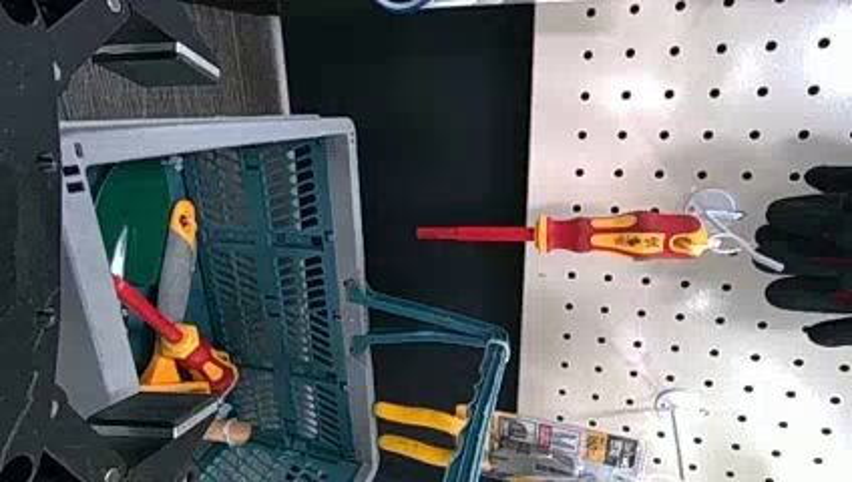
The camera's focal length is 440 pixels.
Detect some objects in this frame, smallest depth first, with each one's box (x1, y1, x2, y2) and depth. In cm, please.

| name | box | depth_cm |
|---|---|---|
| black glove | [756, 167, 852, 347] | 24.0 |
| red yellow screwdriver | [418, 211, 707, 259] | 26.1 |
| red yellow screwdriver | [111, 227, 239, 394] | 30.3 |
| white pegboard | [518, 0, 852, 482] | 31.8 |
| gray orange handled tool | [157, 201, 197, 321] | 32.2 |
| metal pegboard hook | [685, 189, 784, 271] | 32.3 |
| green plastic basket | [183, 139, 508, 482] | 34.9 |
| yellow handled pliers | [374, 402, 466, 468] | 36.5 |
| metal pegboard hook | [655, 388, 709, 480] | 37.1 |

